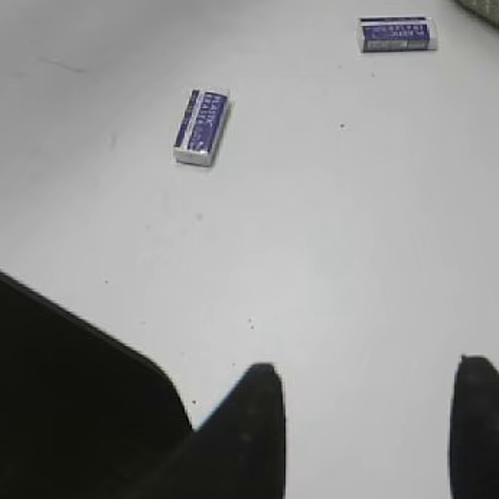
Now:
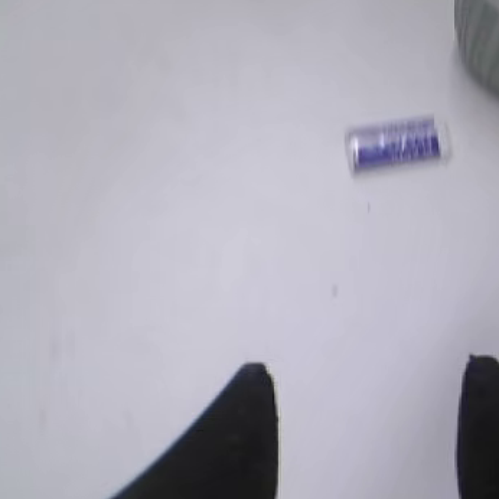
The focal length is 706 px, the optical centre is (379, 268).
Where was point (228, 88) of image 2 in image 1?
out of view
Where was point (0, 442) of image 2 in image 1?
[54, 189]
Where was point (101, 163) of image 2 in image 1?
[171, 25]
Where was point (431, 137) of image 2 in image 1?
[423, 25]
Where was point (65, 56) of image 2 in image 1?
out of view
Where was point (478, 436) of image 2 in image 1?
on the gripper
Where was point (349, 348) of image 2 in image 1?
[351, 156]
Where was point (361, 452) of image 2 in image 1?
[356, 227]
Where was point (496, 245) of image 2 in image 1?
[472, 103]
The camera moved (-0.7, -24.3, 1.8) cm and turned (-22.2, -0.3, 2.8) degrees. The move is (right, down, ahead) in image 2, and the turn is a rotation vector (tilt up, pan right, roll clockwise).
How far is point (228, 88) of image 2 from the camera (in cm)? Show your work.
Same point in image 1: out of view, so can't triangulate
Depth ≈ 33.5 cm
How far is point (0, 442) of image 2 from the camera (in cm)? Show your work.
Same point in image 1: (54, 189)
Lens distortion: small
With the camera's turn undone = (54, 189) rotated by (22.2, 0.3, -2.8) degrees = (7, -97)
Shift in y = -97 − 442 = -539 px
Pixels from centre = -97 − 268 = -365 px
Depth = (focal length × move down − pixels from centre × move ahead) / shift = (706 × (-24.3) − (-365) × 1.8) / (-539) = (-17155.8 − (-657)) / (-539) = -16498.8 / (-539) = 30.6 cm
